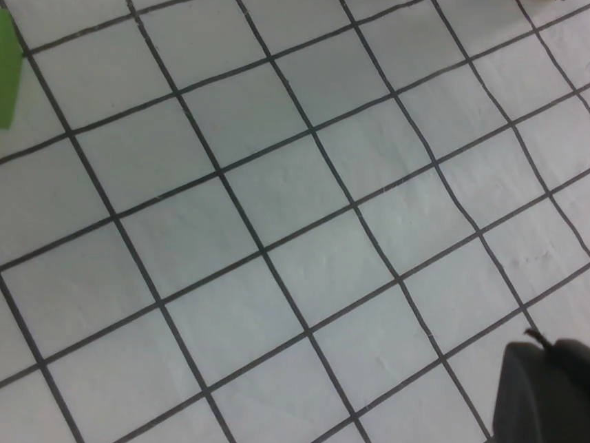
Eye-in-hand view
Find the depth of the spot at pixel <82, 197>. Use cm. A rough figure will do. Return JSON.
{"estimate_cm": 25}
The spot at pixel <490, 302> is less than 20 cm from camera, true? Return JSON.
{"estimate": false}
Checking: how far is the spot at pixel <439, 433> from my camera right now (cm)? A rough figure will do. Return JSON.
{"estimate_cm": 26}
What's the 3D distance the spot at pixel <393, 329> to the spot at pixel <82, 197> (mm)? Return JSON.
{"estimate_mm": 141}
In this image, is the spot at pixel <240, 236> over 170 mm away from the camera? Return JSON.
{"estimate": true}
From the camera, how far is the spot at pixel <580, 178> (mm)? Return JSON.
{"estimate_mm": 315}
